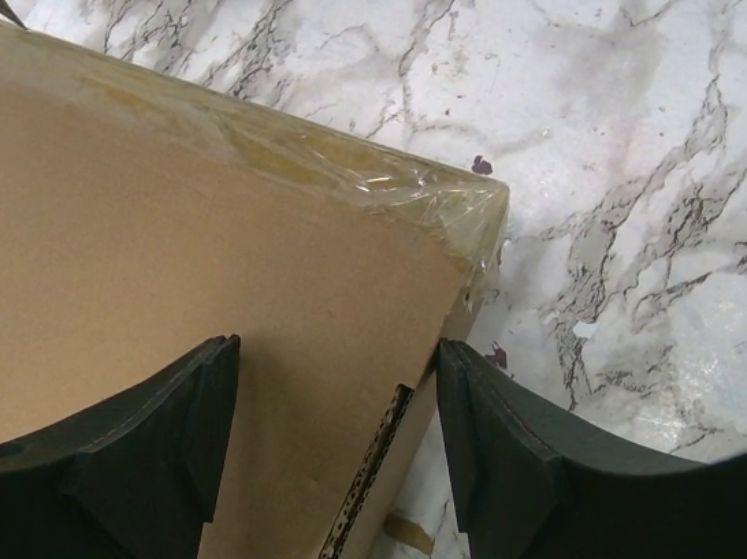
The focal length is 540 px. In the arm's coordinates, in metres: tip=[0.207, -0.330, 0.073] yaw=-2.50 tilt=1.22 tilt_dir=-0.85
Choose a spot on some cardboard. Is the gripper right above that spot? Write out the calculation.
Cardboard: at (80, 172)
Where the gripper would land: (335, 353)
Gap right in the picture ≈ -0.088 m
Gap up in the picture ≈ 0.063 m
Picture right, in the arm's axes = (cos(yaw), sin(yaw)) = (cos(-2.50), sin(-2.50)) = (-0.801, -0.598)
Picture up, in the arm's axes = (-sin(yaw), cos(yaw)) = (0.598, -0.801)
Move = gap right × picture right + gap up × picture up = -0.088 × (-0.801, -0.598) + 0.063 × (0.598, -0.801) = (0.108, 0.002) m
Goal = tip + move = (0.207, -0.330) + (0.108, 0.002) = (0.315, -0.328) m
Distance to move = √(0.108² + 0.002²) = 0.108 m
Lined up (within 0.02 m)? 0.108 ≥ 0.02, so no
